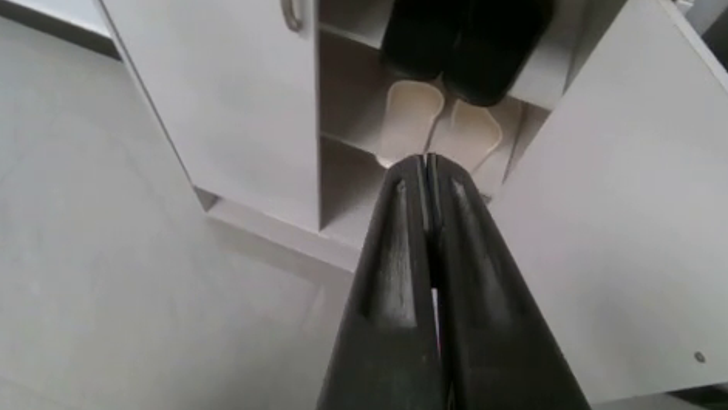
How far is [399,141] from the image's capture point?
69.8cm

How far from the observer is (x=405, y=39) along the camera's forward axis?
55.5 cm

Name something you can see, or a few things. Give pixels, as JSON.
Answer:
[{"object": "open door", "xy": [687, 217]}]

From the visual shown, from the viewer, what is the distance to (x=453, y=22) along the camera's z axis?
0.541 m

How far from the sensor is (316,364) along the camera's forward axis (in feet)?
2.884
